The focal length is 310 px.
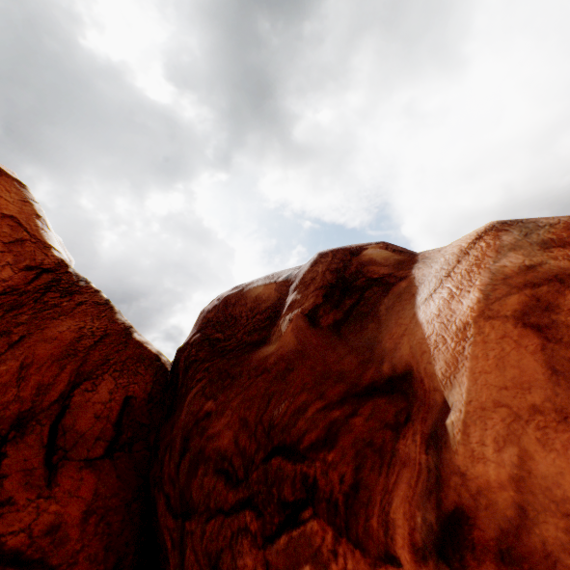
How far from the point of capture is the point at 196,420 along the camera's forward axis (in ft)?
28.6

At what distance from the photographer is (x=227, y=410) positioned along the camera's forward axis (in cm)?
778

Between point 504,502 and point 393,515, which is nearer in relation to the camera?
point 504,502

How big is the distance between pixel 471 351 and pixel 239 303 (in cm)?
943

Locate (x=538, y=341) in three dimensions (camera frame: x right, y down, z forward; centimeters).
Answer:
(286, 65, 347)

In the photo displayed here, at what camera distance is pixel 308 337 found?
24.4 ft

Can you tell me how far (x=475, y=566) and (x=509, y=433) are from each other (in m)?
1.32

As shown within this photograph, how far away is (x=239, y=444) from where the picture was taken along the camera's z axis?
22.4 ft

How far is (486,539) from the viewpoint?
305 cm

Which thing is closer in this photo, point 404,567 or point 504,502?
point 504,502

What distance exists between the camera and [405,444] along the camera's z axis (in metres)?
4.41

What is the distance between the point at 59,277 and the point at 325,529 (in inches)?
453

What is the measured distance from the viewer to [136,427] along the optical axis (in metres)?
10.9

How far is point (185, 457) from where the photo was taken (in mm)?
8168

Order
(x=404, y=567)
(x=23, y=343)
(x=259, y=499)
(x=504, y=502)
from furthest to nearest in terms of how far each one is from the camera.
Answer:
(x=23, y=343) → (x=259, y=499) → (x=404, y=567) → (x=504, y=502)

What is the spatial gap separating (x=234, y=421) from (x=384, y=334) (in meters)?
4.05

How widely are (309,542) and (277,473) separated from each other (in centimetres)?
116

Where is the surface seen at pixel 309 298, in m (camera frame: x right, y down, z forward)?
(0.66, 0.39, 8.40)

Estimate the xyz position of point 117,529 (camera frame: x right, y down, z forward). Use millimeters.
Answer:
(-4764, 6977, 8749)

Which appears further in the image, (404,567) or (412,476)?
(412,476)

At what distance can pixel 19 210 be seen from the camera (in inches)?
426

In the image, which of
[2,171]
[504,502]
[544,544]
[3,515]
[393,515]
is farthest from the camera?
[2,171]

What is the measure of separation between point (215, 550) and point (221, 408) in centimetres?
287
